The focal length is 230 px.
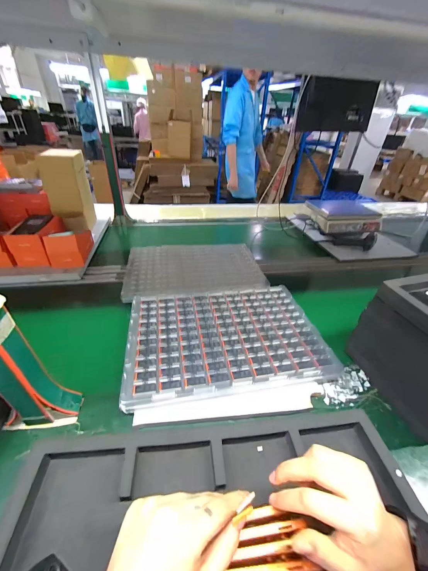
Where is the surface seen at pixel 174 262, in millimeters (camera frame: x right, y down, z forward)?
(-138, -80, 822)

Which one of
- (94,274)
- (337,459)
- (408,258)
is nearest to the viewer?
(337,459)

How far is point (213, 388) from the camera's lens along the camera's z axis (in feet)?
1.470

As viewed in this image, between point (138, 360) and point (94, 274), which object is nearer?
point (138, 360)

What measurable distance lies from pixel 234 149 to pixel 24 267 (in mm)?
1846

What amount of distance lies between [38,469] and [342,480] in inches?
13.79

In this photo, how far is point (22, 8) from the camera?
0.991m

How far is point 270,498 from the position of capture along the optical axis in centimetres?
23.9

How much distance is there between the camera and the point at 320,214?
115.4 cm

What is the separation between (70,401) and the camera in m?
0.440

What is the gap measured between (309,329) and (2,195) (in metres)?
1.161

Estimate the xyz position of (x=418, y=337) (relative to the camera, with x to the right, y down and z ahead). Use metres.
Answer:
(0.373, 0.095, 0.426)

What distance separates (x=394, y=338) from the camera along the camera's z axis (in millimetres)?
474

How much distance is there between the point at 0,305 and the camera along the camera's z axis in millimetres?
305

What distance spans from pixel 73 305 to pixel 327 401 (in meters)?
0.732

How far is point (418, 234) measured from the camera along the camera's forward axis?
5.903 ft

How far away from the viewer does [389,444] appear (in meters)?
0.445

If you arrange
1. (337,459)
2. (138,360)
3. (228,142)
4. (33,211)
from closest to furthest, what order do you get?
(337,459), (138,360), (33,211), (228,142)

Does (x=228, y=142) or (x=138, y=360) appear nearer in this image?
(x=138, y=360)

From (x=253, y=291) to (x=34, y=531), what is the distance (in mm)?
606

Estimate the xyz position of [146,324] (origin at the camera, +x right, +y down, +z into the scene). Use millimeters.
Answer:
(-164, 96, 573)

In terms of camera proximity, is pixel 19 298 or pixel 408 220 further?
pixel 408 220

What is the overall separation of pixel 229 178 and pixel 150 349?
2.068 metres
